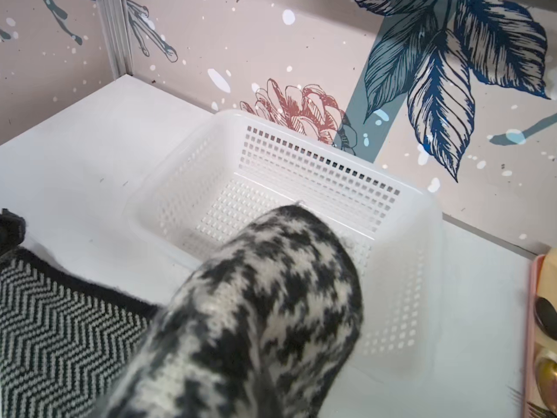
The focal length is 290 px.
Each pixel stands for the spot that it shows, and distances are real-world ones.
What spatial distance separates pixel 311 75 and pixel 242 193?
0.829 feet

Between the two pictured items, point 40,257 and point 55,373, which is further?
point 40,257

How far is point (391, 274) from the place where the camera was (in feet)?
1.40

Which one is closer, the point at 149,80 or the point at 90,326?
the point at 90,326

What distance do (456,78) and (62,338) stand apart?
64.9cm

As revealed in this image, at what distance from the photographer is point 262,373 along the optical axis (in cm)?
8.3

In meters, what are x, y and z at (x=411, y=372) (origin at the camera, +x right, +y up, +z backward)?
(0.116, -0.137, -0.288)

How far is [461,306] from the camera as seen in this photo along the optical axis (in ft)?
1.55

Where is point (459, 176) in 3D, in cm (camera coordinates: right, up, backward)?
(32.5, 5.7, -58.4)

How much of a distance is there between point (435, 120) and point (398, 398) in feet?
1.34

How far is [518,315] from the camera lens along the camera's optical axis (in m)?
0.49

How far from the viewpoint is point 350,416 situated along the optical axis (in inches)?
13.68

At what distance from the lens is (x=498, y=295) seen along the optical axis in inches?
19.71

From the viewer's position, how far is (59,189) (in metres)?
0.42

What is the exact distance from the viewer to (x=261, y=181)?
517 mm

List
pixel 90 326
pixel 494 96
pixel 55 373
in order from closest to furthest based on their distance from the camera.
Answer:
pixel 55 373 → pixel 90 326 → pixel 494 96

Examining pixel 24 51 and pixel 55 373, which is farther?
pixel 24 51

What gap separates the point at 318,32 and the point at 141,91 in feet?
1.32

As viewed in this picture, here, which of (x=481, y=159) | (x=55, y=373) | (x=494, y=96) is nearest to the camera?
(x=55, y=373)

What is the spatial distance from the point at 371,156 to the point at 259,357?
588mm

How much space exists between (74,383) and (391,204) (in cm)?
46.3

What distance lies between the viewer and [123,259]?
38.4 centimetres

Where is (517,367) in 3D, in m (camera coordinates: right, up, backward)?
(0.303, -0.190, -0.433)
